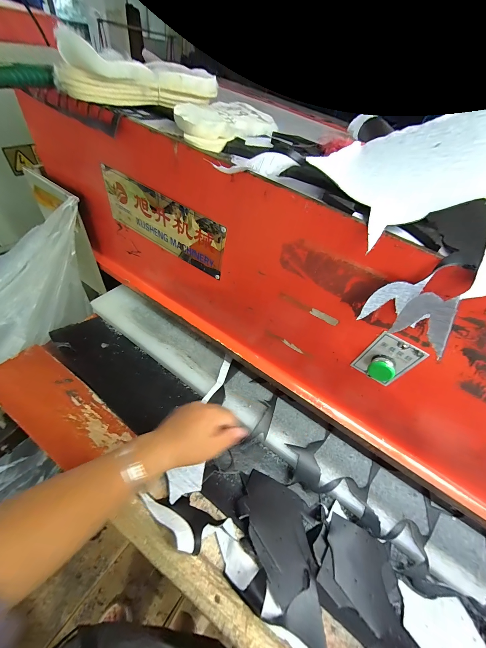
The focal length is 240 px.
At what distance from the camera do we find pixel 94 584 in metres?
0.873

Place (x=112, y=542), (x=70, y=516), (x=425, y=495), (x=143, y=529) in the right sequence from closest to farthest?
(x=70, y=516), (x=143, y=529), (x=425, y=495), (x=112, y=542)

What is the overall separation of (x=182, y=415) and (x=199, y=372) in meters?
0.205

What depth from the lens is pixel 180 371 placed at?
0.532 metres

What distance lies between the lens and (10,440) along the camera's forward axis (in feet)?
1.436

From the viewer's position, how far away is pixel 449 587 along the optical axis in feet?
1.258

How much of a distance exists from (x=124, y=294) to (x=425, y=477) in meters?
0.735

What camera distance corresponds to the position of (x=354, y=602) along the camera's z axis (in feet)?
1.175

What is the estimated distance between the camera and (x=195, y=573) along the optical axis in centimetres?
32.0

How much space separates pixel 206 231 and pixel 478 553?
703 millimetres

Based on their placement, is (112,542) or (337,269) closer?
(337,269)

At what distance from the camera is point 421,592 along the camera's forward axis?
0.391 metres

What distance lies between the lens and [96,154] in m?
0.418

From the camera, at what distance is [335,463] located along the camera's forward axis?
1.513 feet

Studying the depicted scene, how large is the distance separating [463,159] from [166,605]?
4.767 feet

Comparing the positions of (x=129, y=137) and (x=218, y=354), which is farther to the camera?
(x=218, y=354)

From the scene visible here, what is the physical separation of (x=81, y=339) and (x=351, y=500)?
631 mm

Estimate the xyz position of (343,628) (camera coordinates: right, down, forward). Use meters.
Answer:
(0.142, 0.428, 0.338)

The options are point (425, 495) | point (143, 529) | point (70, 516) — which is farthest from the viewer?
point (425, 495)

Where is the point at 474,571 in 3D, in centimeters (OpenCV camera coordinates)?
(37.4, 40.0, 38.8)

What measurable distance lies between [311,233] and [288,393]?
337 mm

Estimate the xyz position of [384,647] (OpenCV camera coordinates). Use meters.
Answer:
(0.196, 0.447, 0.332)

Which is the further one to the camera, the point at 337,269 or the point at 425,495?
the point at 425,495
